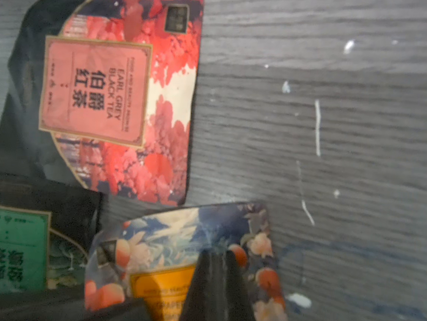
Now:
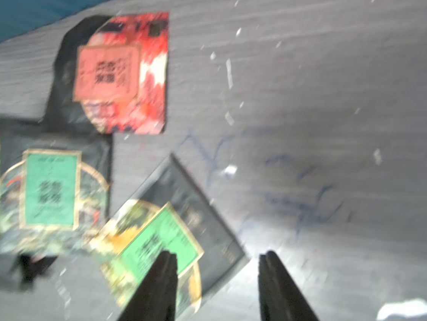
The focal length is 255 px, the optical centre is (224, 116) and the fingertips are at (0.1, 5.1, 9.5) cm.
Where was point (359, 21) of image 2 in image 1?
out of view
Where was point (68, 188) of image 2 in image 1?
[33, 261]
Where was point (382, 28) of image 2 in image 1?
out of view
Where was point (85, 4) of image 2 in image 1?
out of view
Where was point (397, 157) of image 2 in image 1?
out of view
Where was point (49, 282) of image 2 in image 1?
out of view
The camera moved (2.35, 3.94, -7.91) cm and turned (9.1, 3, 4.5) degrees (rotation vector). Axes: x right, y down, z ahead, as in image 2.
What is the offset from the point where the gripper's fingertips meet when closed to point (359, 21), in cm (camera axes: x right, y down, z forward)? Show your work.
In image 1: out of view, so can't triangulate
Depth by eye ≈ 13.9 cm
Right of the camera ≈ 7.4 cm
Down from the camera ≈ -4.8 cm
Offset = (right, down, depth) − fingertips = (7.4, -4.8, 13.9) − (0.1, 5.1, 9.5) = (7.3, -9.9, 4.4) cm
If I closed now, would that point be between the fingertips? no
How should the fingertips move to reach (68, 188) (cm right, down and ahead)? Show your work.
In image 1: (33, 261)
Lens distortion: small
With the camera's turn undone = (33, 261) rotated by (-9.1, -3, -4.5) degrees = (2, 348)
Parallax in y = 348 − 188 = 160 px
Pixels from centre = 348 − 116 = 232 px
Depth = (focal length × move down − pixels from centre × move ahead) ÷ parallax = (255 × 3.94 − 232 × (-7.91)) ÷ 160 = (1004.7 − (-1835.12)) ÷ 160 = 2839.82 ÷ 160 = 17.7 cm
Right of the camera ≈ -10.8 cm
Down from the camera ≈ 4.6 cm
Offset = (right, down, depth) − fingertips = (-10.8, 4.6, 17.7) − (0.1, 5.1, 9.5) = (-10.9, -0.5, 8.2) cm
If I closed now, would that point be between the fingertips? no
